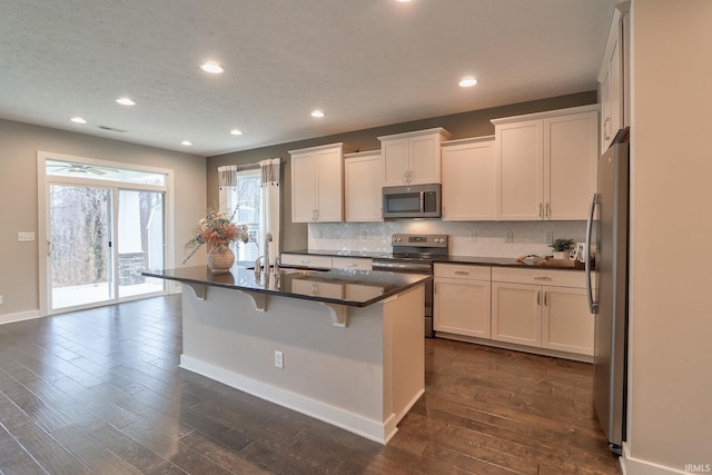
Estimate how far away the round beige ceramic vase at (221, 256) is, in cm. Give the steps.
Endpoints: (221, 243), (221, 273)
Real size ≈ 25.5 cm
Size in pixels = 273 − 243 = 30 px
Focal length ≈ 340 px
Depth = focal length × real size / size in pixels = 340 × 25.5 / 30 = 289.0 cm
